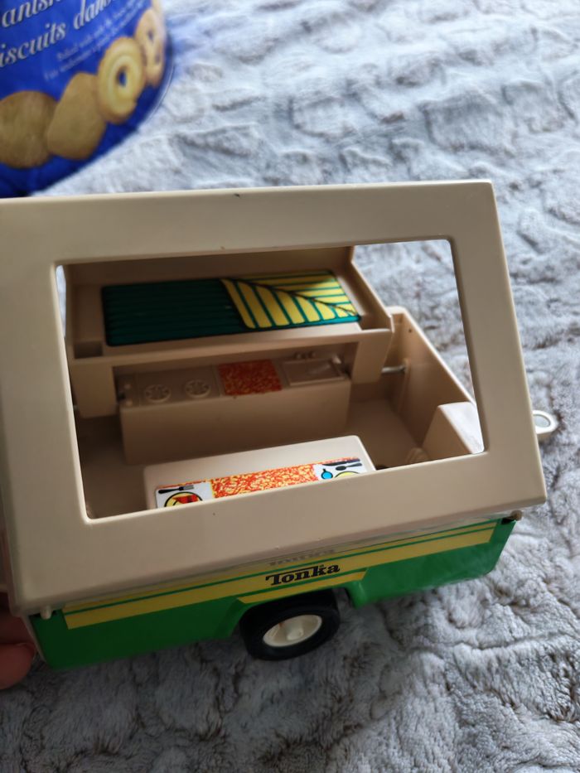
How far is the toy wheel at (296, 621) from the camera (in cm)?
29.0
